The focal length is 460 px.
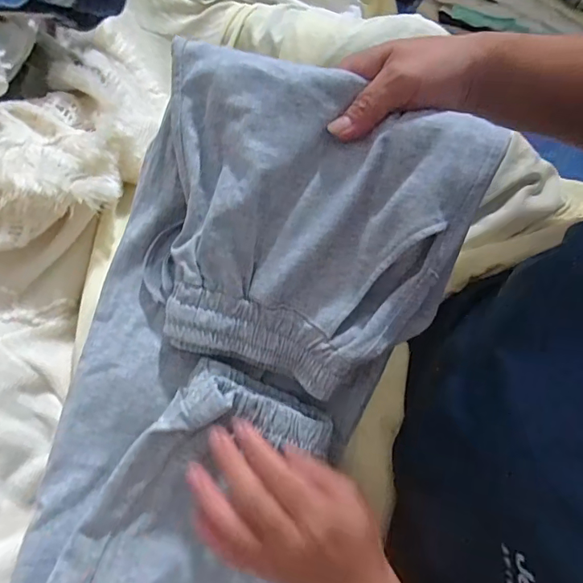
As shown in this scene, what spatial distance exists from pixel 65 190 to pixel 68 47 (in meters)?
0.263

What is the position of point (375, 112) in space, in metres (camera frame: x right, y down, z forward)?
(0.056, -0.118, 0.292)

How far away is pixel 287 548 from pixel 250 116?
0.914ft

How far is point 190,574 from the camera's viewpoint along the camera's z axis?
35.0 centimetres

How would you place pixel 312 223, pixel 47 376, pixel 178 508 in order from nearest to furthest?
pixel 312 223, pixel 178 508, pixel 47 376

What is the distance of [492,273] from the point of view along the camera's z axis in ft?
1.371

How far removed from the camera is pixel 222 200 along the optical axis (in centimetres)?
31.0

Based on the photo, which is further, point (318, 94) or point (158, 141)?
point (158, 141)

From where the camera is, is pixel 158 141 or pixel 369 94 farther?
pixel 158 141

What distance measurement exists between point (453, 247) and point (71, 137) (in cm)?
33.6

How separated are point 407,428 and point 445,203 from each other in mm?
197

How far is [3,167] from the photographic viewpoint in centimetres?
36.1

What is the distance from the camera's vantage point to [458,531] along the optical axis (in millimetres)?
356

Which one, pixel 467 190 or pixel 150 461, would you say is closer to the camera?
pixel 467 190

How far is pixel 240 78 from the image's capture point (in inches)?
11.86

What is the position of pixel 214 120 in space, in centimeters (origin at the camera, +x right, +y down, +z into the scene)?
(-5.3, -12.1, 31.4)

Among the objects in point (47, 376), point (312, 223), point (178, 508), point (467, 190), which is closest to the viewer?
point (467, 190)

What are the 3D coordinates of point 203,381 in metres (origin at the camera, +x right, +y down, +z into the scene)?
(-0.062, 0.063, 0.332)

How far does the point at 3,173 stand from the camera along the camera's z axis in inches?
14.10

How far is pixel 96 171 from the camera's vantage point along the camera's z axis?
39.9cm

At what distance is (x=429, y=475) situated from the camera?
37.7cm

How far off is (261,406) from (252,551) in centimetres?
9.3

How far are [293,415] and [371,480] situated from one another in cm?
10.0
